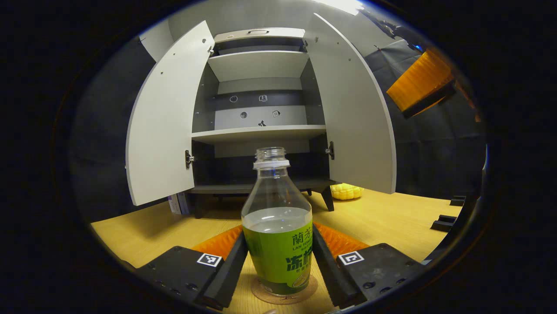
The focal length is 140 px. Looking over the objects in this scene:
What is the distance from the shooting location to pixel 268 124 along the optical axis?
0.705 m

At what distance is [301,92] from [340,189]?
0.624 m

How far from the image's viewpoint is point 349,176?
0.333m

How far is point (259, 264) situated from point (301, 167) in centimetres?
61.5

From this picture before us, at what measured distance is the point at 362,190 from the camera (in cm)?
51.2

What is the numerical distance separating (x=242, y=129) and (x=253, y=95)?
40.6 centimetres

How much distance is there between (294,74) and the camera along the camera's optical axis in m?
0.684

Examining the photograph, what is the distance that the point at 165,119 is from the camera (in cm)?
26.2

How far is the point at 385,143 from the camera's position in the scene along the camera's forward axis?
0.665ft

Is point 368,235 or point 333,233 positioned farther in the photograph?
point 368,235

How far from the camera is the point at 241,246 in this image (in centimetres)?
9.6

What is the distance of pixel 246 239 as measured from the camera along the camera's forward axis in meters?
0.101

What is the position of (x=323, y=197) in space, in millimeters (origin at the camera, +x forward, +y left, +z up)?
(459, -163, -155)

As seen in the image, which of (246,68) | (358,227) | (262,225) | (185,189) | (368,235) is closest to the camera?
(262,225)

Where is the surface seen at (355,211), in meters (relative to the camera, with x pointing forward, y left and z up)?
(0.403, -0.273, -0.211)

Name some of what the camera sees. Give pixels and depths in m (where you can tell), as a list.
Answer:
- round brown coaster (261, 293)
- yellow corn-like toy (347, 191): 0.512 m
- clear bottle (277, 226)
- grey cabinet (259, 133): 0.465 m

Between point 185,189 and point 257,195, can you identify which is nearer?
point 257,195

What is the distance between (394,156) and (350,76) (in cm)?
24.0
